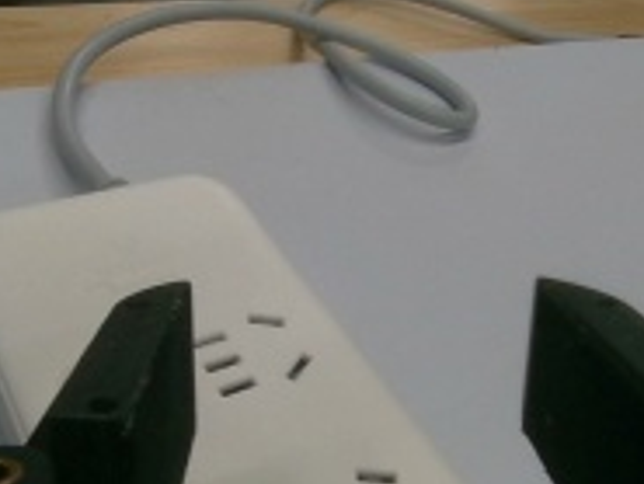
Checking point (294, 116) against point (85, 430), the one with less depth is point (85, 430).
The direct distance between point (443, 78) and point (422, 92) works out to 0.010 m.
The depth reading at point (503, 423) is 0.196 m.
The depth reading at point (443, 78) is 0.311 m.
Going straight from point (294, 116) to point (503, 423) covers 0.139 m.
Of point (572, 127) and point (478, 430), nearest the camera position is point (478, 430).
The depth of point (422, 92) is 0.314 m.
